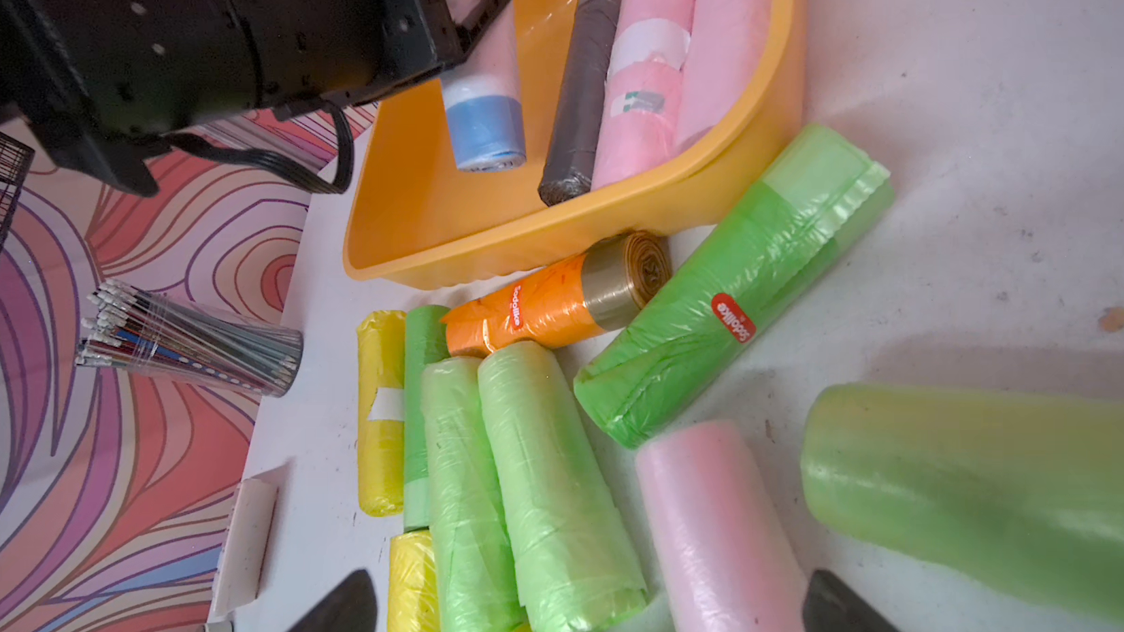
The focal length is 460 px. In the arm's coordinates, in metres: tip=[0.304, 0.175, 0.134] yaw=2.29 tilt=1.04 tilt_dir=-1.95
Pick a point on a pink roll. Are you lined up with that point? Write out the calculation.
Pink roll: at (727, 578)
Where the gripper would land if lowered straight down: (742, 579)
Error right in the picture ≈ -0.004 m
Error up in the picture ≈ 0.000 m
Picture right, in the arm's axes = (cos(yaw), sin(yaw)) = (cos(2.29), sin(2.29)) = (-0.659, 0.752)
Picture up, in the arm's axes = (-sin(yaw), cos(yaw)) = (-0.752, -0.659)
Move = error right * picture right + error up * picture up = -0.004 * (-0.659, 0.752) + 0.000 * (-0.752, -0.659) = (0.003, -0.003) m
Goal = tip + move = (0.304, 0.175) + (0.003, -0.003) = (0.307, 0.172) m
Distance to move = sqrt(0.003^2 + (-0.003)^2) = 0.004 m
Lined up (within 0.02 m)? 0.004 < 0.02, so yes
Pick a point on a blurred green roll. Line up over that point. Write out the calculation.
Blurred green roll: at (1052, 516)
Where the gripper would land if lowered straight down: (742, 579)
Error right in the picture ≈ 0.082 m
Error up in the picture ≈ 0.016 m
Picture right, in the arm's axes = (cos(yaw), sin(yaw)) = (cos(2.29), sin(2.29)) = (-0.659, 0.752)
Picture up, in the arm's axes = (-sin(yaw), cos(yaw)) = (-0.752, -0.659)
Move = error right * picture right + error up * picture up = 0.082 * (-0.659, 0.752) + 0.016 * (-0.752, -0.659) = (-0.066, 0.051) m
Goal = tip + move = (0.304, 0.175) + (-0.066, 0.051) = (0.238, 0.226) m
Distance to move = sqrt((-0.066)^2 + 0.051^2) = 0.083 m
Lined up already (within 0.02 m)? 0.083 >= 0.02, so no
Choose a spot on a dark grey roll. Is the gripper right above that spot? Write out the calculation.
Dark grey roll: at (580, 82)
Where the gripper would land if lowered straight down: (742, 579)
Error right in the picture ≈ -0.064 m
Error up in the picture ≈ 0.255 m
Picture right, in the arm's axes = (cos(yaw), sin(yaw)) = (cos(2.29), sin(2.29)) = (-0.659, 0.752)
Picture up, in the arm's axes = (-sin(yaw), cos(yaw)) = (-0.752, -0.659)
Move = error right * picture right + error up * picture up = -0.064 * (-0.659, 0.752) + 0.255 * (-0.752, -0.659) = (-0.150, -0.216) m
Goal = tip + move = (0.304, 0.175) + (-0.150, -0.216) = (0.154, -0.041) m
Distance to move = sqrt((-0.150)^2 + (-0.216)^2) = 0.263 m
Lined up (within 0.02 m)? 0.263 >= 0.02, so no
